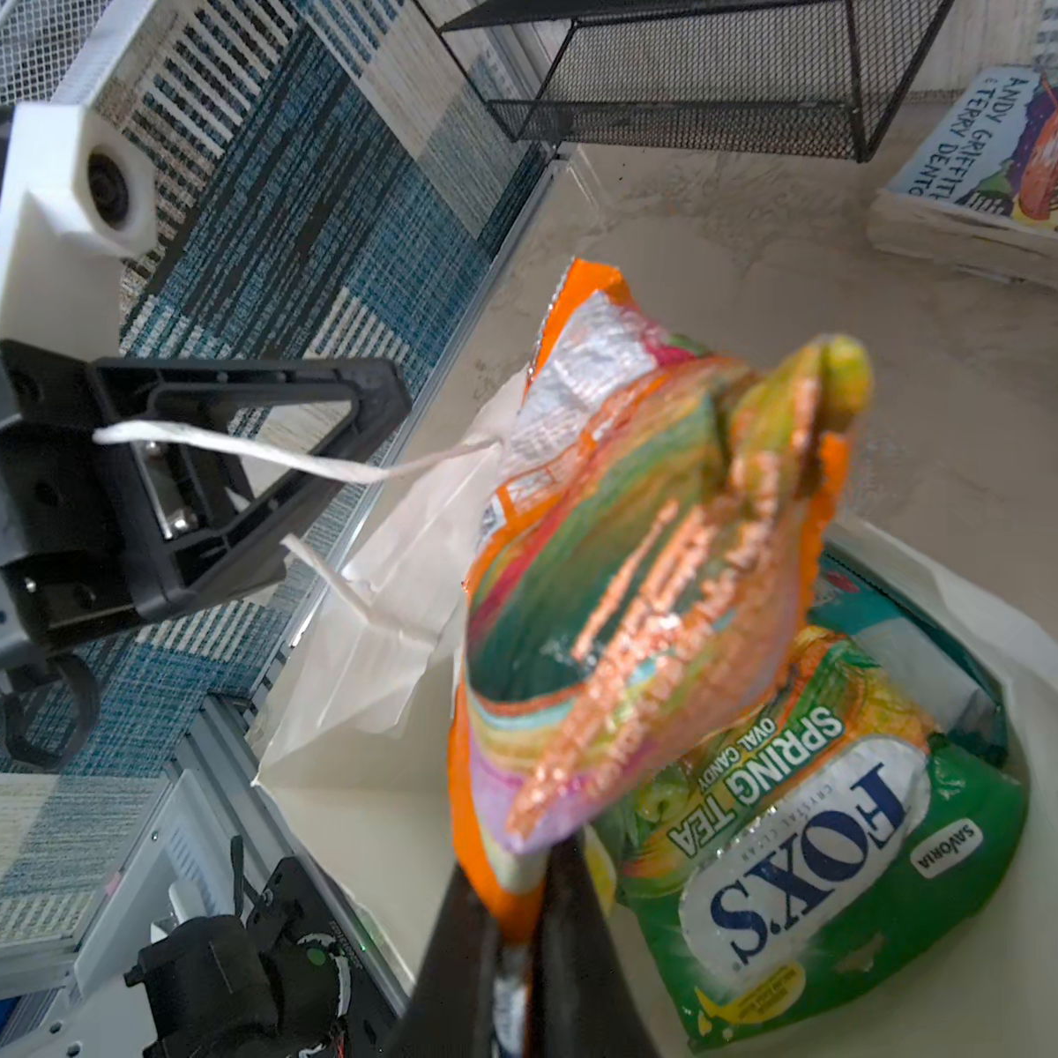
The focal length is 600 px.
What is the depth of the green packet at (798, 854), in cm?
22.3
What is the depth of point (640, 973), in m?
0.243
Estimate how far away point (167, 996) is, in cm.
36.1
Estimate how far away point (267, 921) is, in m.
0.496
